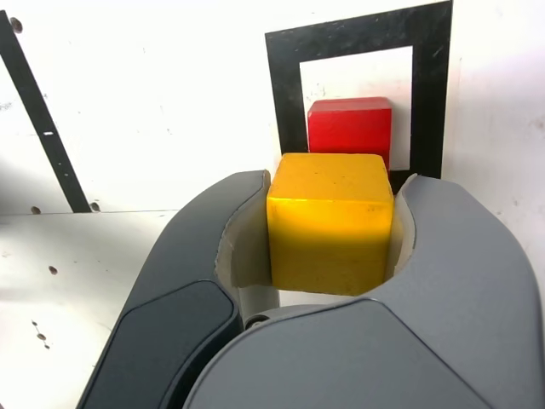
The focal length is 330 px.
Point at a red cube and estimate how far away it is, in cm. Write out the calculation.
Pixel: (354, 125)
Opposite edges: (308, 130), (390, 133)
Span in pixels = sqrt((390 - 308)^2 + (133 - 130)^2) = 82 px
True span ≈ 3.9 cm
Depth = focal length * true span / span in pixels = 330 * 3.9 / 82 = 15.7 cm
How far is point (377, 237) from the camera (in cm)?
10.3
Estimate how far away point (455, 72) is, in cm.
17.7
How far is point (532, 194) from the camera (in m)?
0.20
